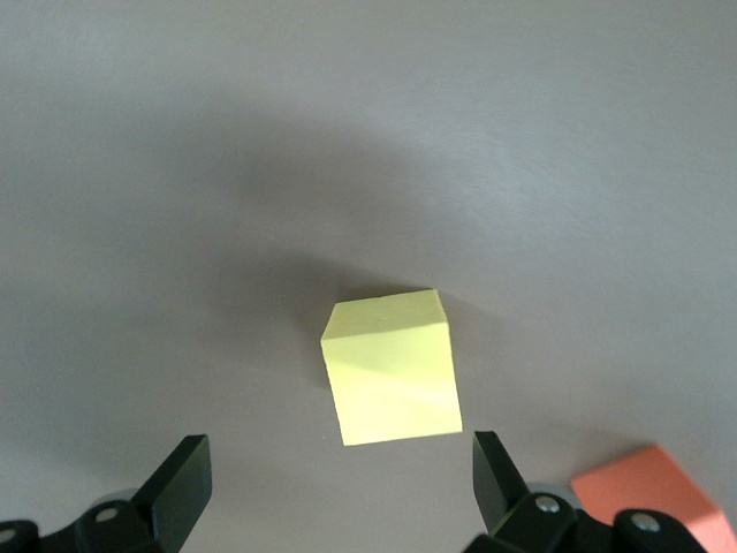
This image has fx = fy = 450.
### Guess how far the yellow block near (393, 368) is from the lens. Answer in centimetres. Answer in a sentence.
The range from the camera to the yellow block near (393, 368) is 21.7 cm.

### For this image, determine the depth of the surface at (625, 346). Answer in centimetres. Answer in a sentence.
Looking through the camera, the surface at (625, 346) is about 27.0 cm away.

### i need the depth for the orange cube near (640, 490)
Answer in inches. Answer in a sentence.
Looking through the camera, the orange cube near (640, 490) is about 10.3 in away.

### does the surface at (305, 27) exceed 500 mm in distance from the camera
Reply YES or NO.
NO

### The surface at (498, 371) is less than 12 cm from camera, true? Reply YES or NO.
NO

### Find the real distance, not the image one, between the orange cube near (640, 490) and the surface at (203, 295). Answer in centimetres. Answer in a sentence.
The distance separating the orange cube near (640, 490) and the surface at (203, 295) is roughly 28.8 cm.

